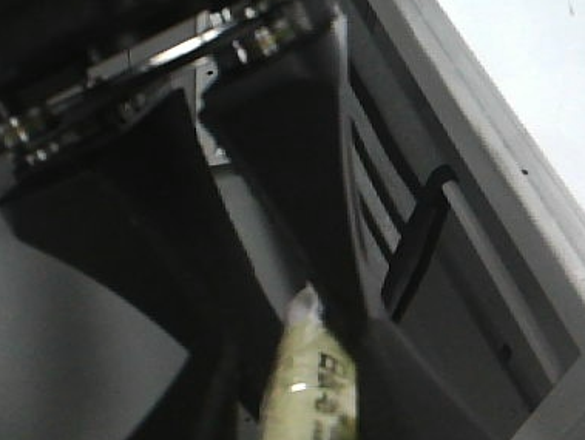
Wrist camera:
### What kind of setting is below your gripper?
It looks like the inside of a grey box or bin with slots in one side.

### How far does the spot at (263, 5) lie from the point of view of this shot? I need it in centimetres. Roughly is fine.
11 centimeters

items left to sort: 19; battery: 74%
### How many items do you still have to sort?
19 items

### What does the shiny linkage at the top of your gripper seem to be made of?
It seems to be made of metal.

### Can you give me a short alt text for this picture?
A robot gripper's dark fingers close around a yellowish, pen-like object with dark lettering, above a grey container.

